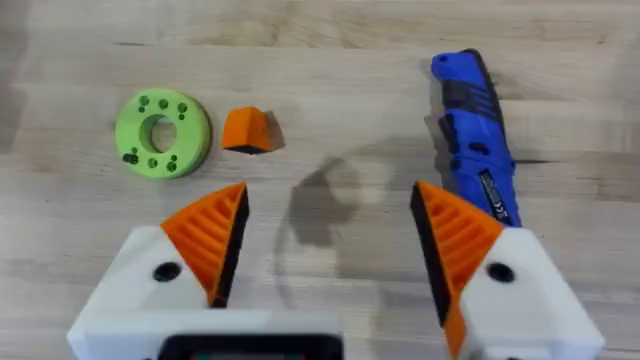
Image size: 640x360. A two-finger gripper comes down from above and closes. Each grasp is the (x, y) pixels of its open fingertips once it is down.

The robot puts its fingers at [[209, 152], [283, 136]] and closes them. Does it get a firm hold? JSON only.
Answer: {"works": true}

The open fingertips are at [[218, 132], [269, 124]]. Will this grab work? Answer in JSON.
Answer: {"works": true}

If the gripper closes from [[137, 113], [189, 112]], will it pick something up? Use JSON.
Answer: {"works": false, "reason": "too_narrow"}

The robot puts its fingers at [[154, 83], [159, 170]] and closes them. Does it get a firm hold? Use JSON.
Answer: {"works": false, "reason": "finger_hits_object"}

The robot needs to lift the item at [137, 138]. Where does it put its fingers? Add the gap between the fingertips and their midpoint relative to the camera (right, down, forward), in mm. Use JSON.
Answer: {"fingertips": [[167, 134], [178, 82]], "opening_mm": 53, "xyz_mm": [-152, -66, 366]}

